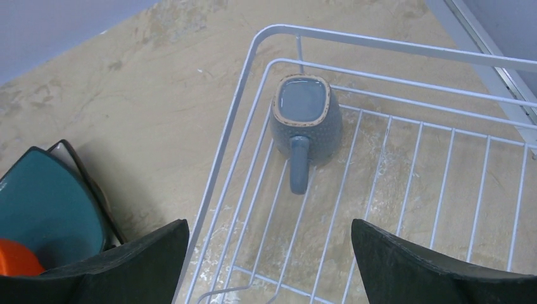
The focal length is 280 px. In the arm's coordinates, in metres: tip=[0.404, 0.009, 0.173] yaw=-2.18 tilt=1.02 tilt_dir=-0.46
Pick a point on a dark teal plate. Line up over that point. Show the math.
Dark teal plate: at (50, 220)
Spot straight below the gripper: (303, 226)
Error right in the image ≈ -0.276 m
Error up in the image ≈ 0.009 m
Image right, in the arm's axes = (cos(yaw), sin(yaw)) = (cos(-2.18), sin(-2.18)) = (-0.572, -0.820)
Image up, in the arm's axes = (-sin(yaw), cos(yaw)) = (0.820, -0.572)
Move = error right * image right + error up * image up = -0.276 * (-0.572, -0.820) + 0.009 * (0.820, -0.572) = (0.165, 0.221) m
New position = tip + move = (0.404, 0.009) + (0.165, 0.221) = (0.569, 0.230) m
Length of the move = sqrt(0.165^2 + 0.221^2) = 0.276 m
Lined up before the move (within 0.02 m)? 0.276 >= 0.02, so no
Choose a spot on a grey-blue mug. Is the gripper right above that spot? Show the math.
Grey-blue mug: at (306, 123)
Spot straight below the gripper: (303, 226)
Error right in the image ≈ 0.019 m
Error up in the image ≈ 0.071 m
Image right, in the arm's axes = (cos(yaw), sin(yaw)) = (cos(-2.18), sin(-2.18)) = (-0.572, -0.820)
Image up, in the arm's axes = (-sin(yaw), cos(yaw)) = (0.820, -0.572)
Move = error right * image right + error up * image up = 0.019 * (-0.572, -0.820) + 0.071 * (0.820, -0.572) = (0.047, -0.056) m
New position = tip + move = (0.404, 0.009) + (0.047, -0.056) = (0.451, -0.047) m
Length of the move = sqrt(0.047^2 + (-0.056)^2) = 0.073 m
Lined up (within 0.02 m)? 0.073 >= 0.02, so no
